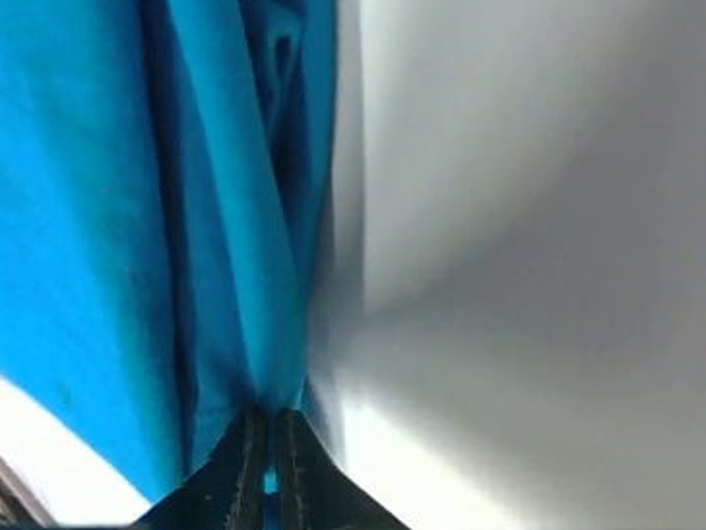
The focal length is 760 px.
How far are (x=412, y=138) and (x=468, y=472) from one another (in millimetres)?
73

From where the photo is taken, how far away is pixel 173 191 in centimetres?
15.2

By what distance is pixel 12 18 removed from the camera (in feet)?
0.468

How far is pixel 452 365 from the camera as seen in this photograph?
0.511 feet

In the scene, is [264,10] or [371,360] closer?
[264,10]

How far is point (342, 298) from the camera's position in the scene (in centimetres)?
17.1

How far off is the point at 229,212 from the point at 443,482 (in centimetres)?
8.1

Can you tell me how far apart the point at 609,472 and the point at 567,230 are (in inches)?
1.81

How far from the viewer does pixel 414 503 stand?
183 millimetres

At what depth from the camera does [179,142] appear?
14.3 centimetres

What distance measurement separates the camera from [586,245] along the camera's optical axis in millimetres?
124

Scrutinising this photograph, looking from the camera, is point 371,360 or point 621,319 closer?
point 621,319

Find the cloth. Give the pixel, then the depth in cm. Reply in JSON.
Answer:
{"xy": [96, 136], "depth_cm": 14.7}

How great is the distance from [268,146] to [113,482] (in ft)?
0.917

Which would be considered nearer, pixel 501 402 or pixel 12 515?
pixel 501 402

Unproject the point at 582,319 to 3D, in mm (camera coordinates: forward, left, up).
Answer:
(130, -37, -10)

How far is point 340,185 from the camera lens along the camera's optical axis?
6.13 inches

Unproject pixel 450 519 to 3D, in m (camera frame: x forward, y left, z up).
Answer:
(0.176, -0.022, -0.059)
